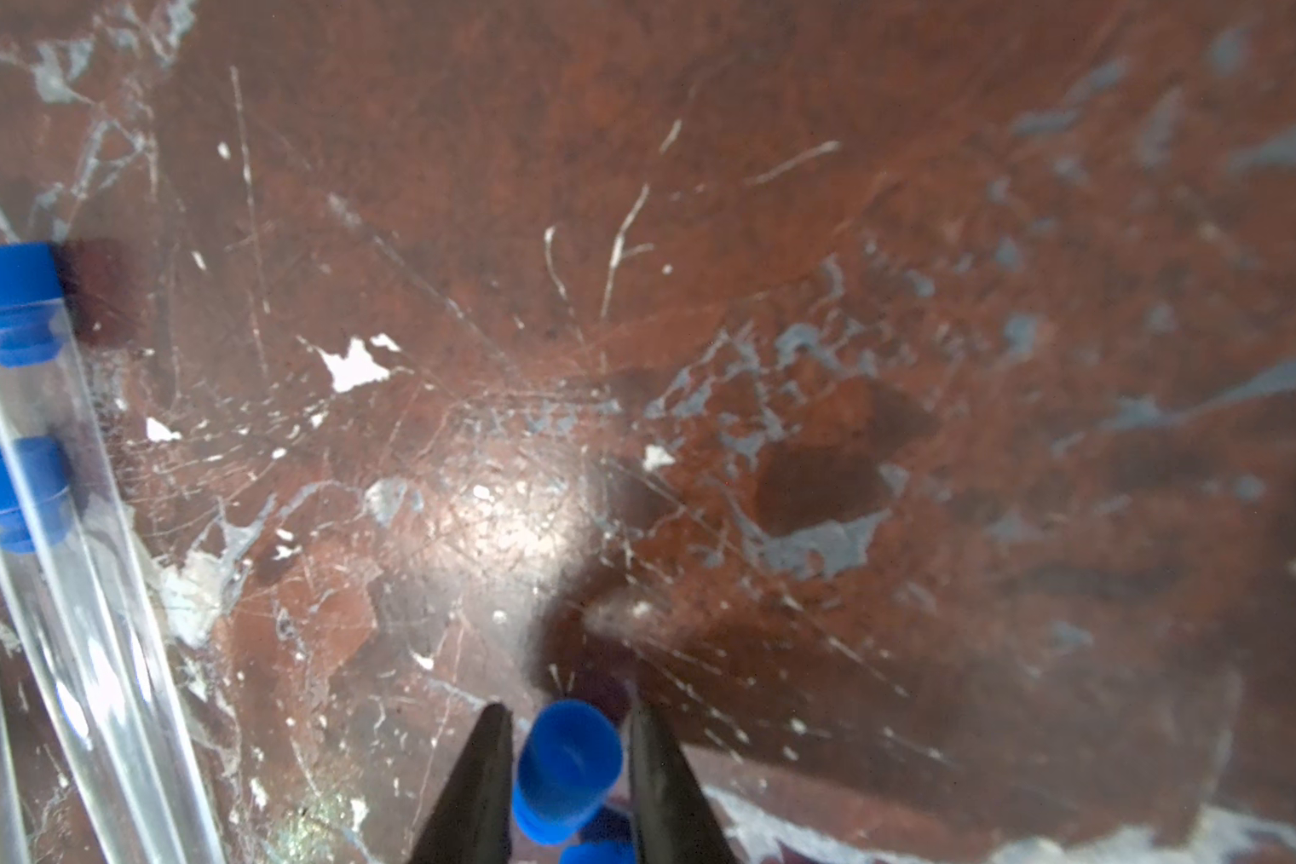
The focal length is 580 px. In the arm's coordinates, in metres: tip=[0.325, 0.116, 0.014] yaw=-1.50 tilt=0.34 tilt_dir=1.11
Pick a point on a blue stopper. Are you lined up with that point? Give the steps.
Blue stopper: at (566, 763)
Where the gripper would land: (575, 711)
Error right in the image ≈ 0.001 m
Error up in the image ≈ -0.005 m
Image right, in the arm's axes = (cos(yaw), sin(yaw)) = (cos(-1.50), sin(-1.50)) = (0.071, -0.997)
Image up, in the arm's axes = (-sin(yaw), cos(yaw)) = (0.997, 0.071)
Move = error right * image right + error up * image up = 0.001 * (0.071, -0.997) + (-0.005) * (0.997, 0.071) = (-0.005, -0.001) m
Target = tip + move = (0.325, 0.116) + (-0.005, -0.001) = (0.320, 0.115) m
Distance to move = sqrt((-0.005)^2 + (-0.001)^2) = 0.005 m
Lined up (within 0.02 m)? 0.005 < 0.02, so yes
